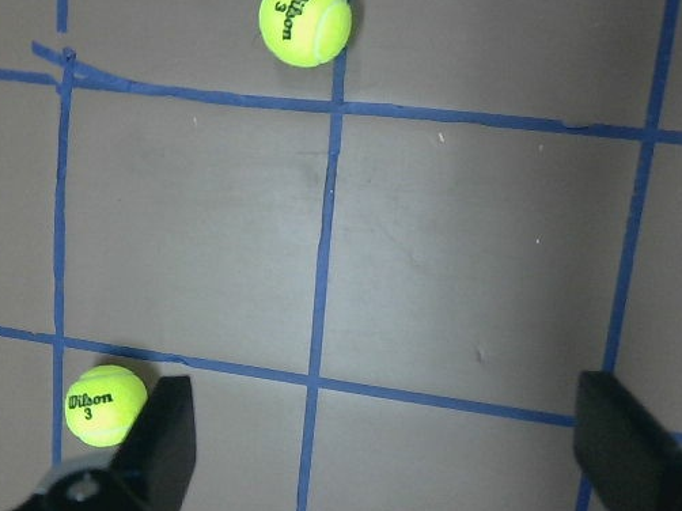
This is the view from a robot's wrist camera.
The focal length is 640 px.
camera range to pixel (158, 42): 51.2 cm.
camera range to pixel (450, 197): 50.4 cm.
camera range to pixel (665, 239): 48.6 cm.
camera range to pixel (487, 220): 50.3 cm.
